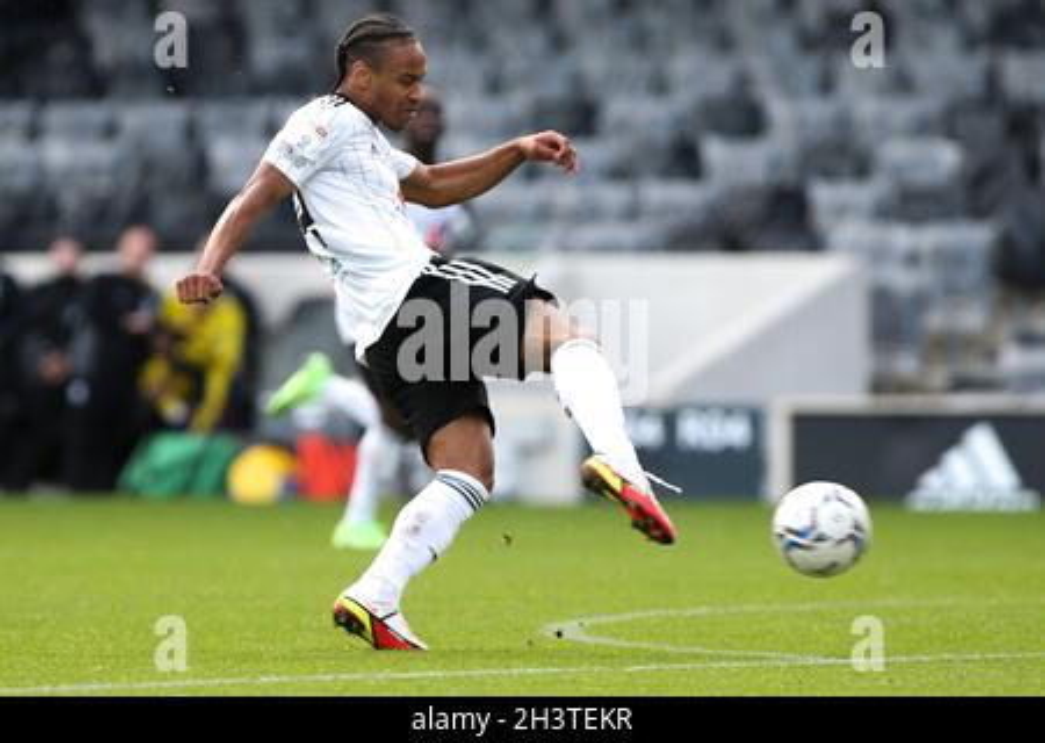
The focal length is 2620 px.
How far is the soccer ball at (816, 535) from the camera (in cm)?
818.8
